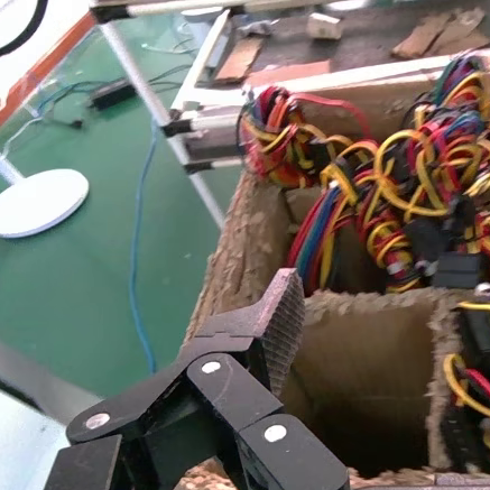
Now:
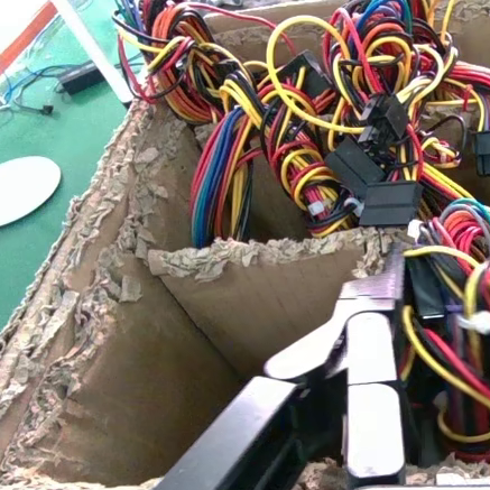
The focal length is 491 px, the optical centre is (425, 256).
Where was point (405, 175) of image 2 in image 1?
[470, 248]
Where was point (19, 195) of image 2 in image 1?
[49, 206]
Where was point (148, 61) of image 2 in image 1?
[262, 145]
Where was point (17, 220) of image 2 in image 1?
[46, 229]
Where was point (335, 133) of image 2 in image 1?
[414, 213]
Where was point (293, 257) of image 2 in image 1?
[378, 308]
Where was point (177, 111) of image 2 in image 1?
[276, 180]
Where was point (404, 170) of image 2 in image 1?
[469, 244]
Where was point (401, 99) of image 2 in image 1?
[472, 194]
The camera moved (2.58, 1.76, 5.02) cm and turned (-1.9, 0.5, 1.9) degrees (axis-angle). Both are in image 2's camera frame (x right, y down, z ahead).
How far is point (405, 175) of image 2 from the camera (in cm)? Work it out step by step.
Match in image 1: (470, 248)
Lens distortion: small
Corrected for the turn = (470, 248) rotated by (1.9, -0.5, -1.9) degrees = (465, 230)
Disparity in x = 465 − 405 = 60 px
Pixels from centre = 465 − 425 = 40 px
Depth = (focal length × move right − pixels from centre × move ahead) / disparity = (491 × 2.58 − 40 × 5.02) / 60 = (1266.78 − 200.8) / 60 = 1065.98 / 60 = 17.8 cm
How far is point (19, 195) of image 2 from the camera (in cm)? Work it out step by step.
Match in image 1: (49, 206)
Lens distortion: too large to triangulate
Depth by eye ≈ 161.7 cm
